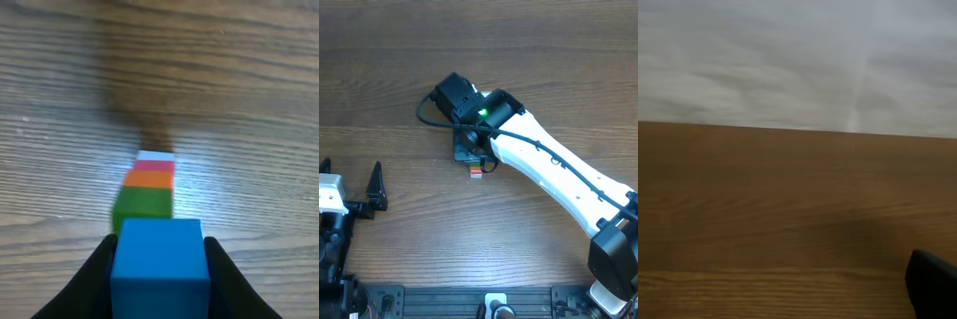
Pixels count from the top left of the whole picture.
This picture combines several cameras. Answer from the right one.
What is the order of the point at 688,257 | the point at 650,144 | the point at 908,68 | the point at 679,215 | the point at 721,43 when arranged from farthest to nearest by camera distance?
the point at 908,68
the point at 721,43
the point at 650,144
the point at 679,215
the point at 688,257

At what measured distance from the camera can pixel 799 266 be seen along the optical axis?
32.1 cm

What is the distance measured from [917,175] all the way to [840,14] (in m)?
0.337

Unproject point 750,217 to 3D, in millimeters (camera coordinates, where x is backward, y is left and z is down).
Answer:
(-380, 63, 78)

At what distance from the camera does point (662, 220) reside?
0.347m

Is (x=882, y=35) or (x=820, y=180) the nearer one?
(x=820, y=180)

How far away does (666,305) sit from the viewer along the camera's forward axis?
0.253 meters

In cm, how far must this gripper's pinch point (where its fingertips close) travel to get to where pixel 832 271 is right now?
24.8

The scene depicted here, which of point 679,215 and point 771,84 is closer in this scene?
point 679,215

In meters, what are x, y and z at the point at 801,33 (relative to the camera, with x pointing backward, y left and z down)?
(-0.569, -0.007, -0.247)

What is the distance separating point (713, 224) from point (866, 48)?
1.546ft

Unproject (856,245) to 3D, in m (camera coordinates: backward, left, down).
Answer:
(-0.365, -0.072, 0.107)

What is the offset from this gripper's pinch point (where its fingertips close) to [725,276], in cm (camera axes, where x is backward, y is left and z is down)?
(-19.7, 6.5, 8.6)

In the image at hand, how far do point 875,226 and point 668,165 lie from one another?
1.100 ft

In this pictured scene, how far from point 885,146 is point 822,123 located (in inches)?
5.84

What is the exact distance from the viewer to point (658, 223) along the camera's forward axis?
13.37 inches

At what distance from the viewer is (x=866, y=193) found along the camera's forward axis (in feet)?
1.551

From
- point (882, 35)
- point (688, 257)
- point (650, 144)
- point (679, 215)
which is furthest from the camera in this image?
point (882, 35)

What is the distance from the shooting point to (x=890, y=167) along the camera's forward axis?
56.9 centimetres

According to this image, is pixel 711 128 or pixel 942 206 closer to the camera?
pixel 942 206

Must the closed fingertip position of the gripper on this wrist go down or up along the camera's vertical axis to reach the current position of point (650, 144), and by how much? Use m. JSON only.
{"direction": "up", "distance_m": 0.063}

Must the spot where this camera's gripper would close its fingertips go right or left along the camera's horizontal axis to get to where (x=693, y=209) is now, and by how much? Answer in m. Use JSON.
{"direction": "left", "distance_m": 0.129}

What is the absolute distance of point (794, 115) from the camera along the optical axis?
2.145 feet

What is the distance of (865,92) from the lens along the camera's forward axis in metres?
0.655

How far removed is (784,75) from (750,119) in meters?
0.120

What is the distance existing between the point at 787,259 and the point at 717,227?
0.098 metres

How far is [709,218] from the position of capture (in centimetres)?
36.5
